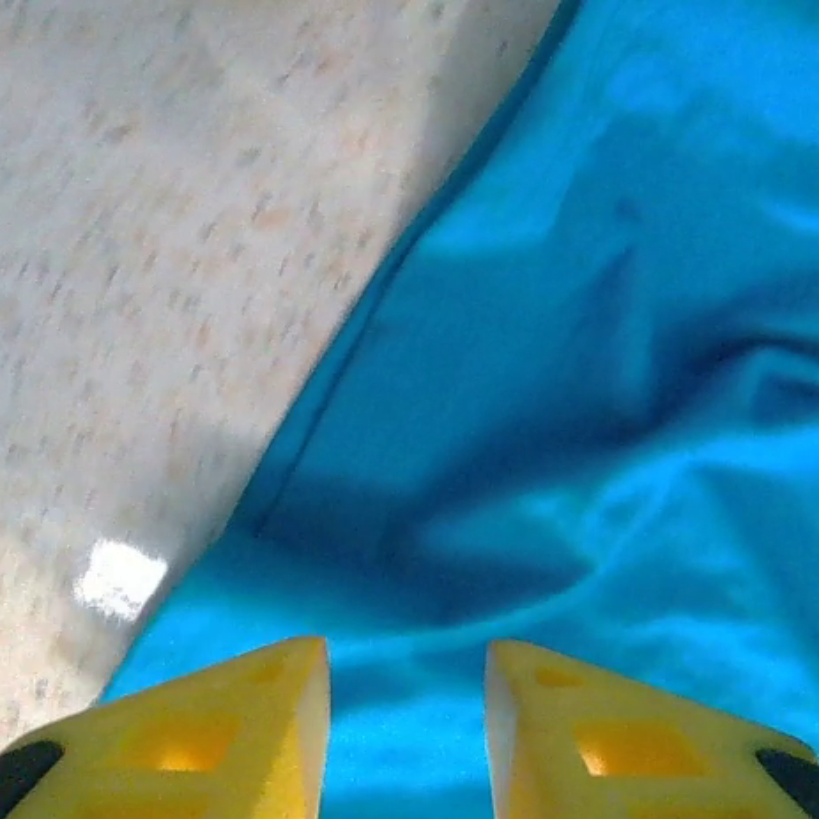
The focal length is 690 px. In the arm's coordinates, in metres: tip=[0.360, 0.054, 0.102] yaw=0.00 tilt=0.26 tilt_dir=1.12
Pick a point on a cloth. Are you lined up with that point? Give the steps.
Cloth: at (627, 420)
Where the gripper would land: (368, 470)
Offset right in the picture ≈ 0.069 m
Offset up in the picture ≈ 0.013 m
Picture right, in the arm's axes = (cos(yaw), sin(yaw)) = (cos(0.00), sin(0.00)) = (1.000, 0.000)
Picture up, in the arm's axes = (-sin(yaw), cos(yaw)) = (0.000, 1.000)
Move = offset right × picture right + offset up × picture up = 0.069 × (1.000, 0.000) + 0.013 × (0.000, 1.000) = (0.069, 0.013) m
Goal = tip + move = (0.360, 0.054) + (0.069, 0.013) = (0.429, 0.067) m
Distance to move = √(0.069² + 0.013²) = 0.070 m
Lined up (within 0.02 m)? 0.070 ≥ 0.02, so no
